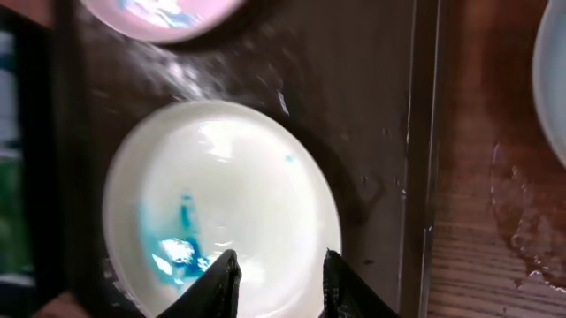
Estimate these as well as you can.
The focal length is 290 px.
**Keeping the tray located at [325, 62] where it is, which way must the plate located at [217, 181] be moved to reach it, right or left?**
Right

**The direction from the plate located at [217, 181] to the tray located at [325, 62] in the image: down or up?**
Up

